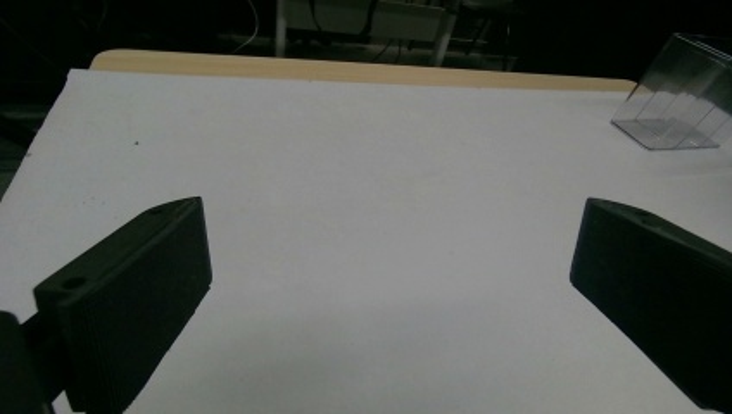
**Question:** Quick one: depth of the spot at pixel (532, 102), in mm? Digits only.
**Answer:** 441

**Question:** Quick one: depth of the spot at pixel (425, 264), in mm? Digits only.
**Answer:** 227

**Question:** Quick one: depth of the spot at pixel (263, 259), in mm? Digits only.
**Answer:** 208

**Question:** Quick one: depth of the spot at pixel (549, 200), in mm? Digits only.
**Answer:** 300

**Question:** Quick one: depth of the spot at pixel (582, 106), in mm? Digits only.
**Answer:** 462

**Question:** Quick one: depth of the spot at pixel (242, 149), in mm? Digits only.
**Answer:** 275

